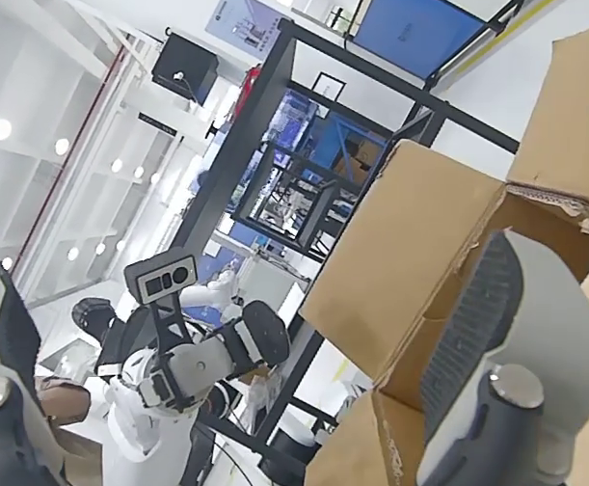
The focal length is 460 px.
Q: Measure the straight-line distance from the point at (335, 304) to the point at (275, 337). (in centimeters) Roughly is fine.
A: Roughly 11 cm.
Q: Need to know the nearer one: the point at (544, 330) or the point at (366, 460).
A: The nearer one is the point at (544, 330).
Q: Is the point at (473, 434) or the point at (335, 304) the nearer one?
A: Going with the point at (473, 434).
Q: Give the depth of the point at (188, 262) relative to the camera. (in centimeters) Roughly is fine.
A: Around 46 cm.
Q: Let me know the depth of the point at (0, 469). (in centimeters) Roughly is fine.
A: Maybe 7 cm.
